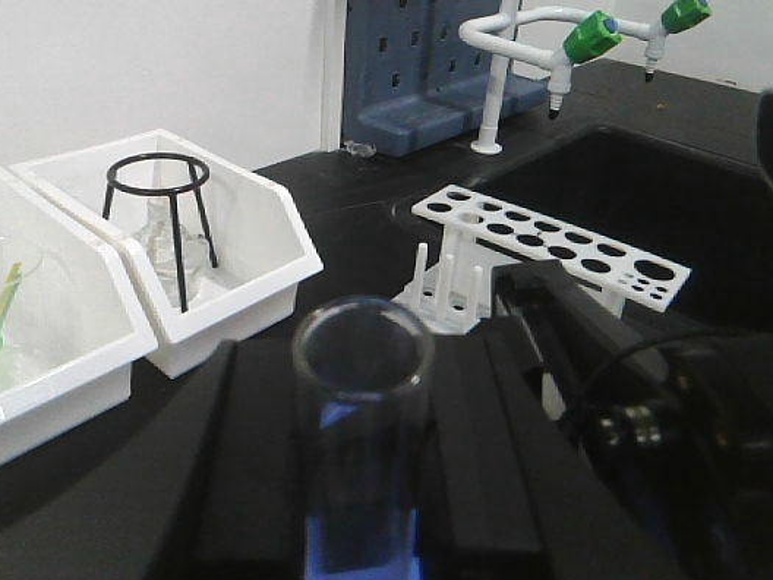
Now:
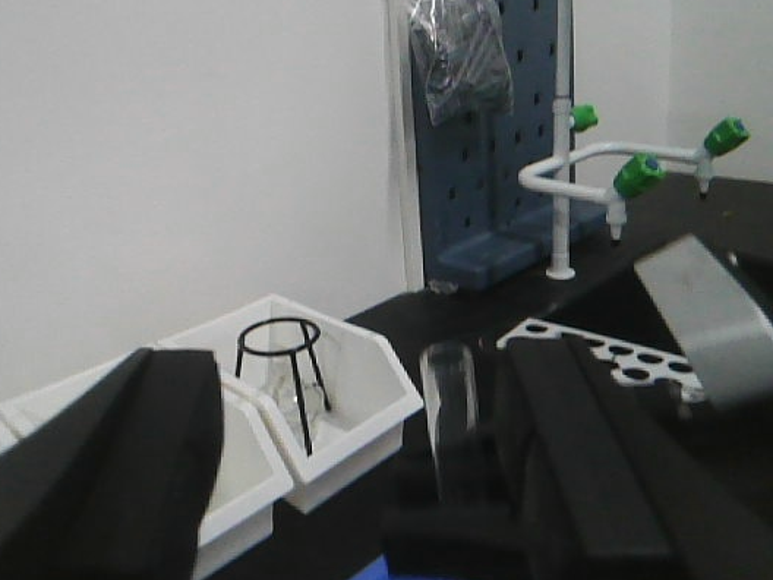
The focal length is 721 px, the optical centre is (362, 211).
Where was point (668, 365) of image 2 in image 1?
[597, 247]
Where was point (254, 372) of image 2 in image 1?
[128, 215]
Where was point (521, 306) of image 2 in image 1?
[442, 178]
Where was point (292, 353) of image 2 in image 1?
[171, 194]
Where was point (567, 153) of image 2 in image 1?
[515, 11]
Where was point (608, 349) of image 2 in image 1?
[533, 224]
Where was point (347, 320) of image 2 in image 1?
[248, 170]
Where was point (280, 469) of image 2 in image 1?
[142, 325]
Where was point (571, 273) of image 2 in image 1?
[498, 148]
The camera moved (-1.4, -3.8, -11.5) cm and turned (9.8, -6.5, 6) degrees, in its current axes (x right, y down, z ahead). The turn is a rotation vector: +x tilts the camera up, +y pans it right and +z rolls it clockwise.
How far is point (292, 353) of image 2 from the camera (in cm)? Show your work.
Match in image 1: (171, 194)
Lens distortion: small
Corrected for the turn = (171, 194) rotated by (-9.8, 6.5, -6) degrees = (260, 333)
Shift in x = 260 - 292 = -32 px
Pixels from centre = 260 - 362 = -102 px
Depth = (focal length * move right - pixels from centre * move ahead) / shift = (721 * (-1.4) - (-102) * (-11.5)) / (-32) = (-1009.4 - 1173) / (-32) = -2182.4 / (-32) = 68.2 cm
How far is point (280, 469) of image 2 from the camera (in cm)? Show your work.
Match in image 1: (142, 325)
Lens distortion: small
Corrected for the turn = (142, 325) rotated by (-9.8, 6.5, -6) degrees = (241, 470)
Shift in x = 241 - 280 = -39 px
Pixels from centre = 241 - 362 = -121 px
Depth = (focal length * move right - pixels from centre * move ahead) / shift = (721 * (-1.4) - (-121) * (-11.5)) / (-39) = (-1009.4 - 1391.5) / (-39) = -2400.9 / (-39) = 61.6 cm
